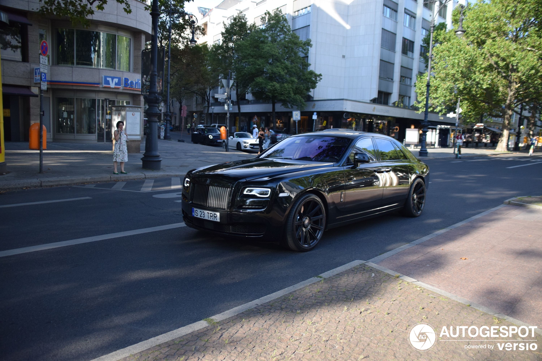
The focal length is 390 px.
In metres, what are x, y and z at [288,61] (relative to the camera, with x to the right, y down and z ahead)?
(2.08, -14.10, 46.53)

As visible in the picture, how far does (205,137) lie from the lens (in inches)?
1339

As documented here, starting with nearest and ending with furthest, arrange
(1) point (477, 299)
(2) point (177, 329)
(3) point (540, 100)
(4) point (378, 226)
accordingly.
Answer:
(2) point (177, 329)
(1) point (477, 299)
(4) point (378, 226)
(3) point (540, 100)

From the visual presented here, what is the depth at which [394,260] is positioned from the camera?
186 inches

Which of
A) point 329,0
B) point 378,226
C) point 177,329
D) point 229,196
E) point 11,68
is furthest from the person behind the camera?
point 329,0

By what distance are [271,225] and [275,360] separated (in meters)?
2.22

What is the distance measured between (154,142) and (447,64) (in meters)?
35.9

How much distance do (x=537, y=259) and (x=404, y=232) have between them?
1.86m

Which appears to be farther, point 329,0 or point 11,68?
point 329,0

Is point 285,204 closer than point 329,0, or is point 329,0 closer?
point 285,204

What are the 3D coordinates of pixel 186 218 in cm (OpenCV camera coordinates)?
(-117, 52, 545)

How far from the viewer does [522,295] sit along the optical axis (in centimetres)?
387

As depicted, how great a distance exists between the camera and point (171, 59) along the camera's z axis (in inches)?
1805

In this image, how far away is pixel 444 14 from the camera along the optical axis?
61.9 metres

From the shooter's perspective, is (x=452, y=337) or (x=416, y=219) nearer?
(x=452, y=337)

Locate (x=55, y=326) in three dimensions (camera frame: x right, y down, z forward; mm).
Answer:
(-1684, 1144, 3076)

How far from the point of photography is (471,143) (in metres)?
54.4

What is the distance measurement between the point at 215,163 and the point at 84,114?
508 inches

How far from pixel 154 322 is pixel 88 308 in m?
0.67

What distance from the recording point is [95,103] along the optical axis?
25016 mm

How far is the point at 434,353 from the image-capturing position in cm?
283

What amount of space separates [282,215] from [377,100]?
49683 mm

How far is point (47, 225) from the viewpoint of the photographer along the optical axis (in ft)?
20.1
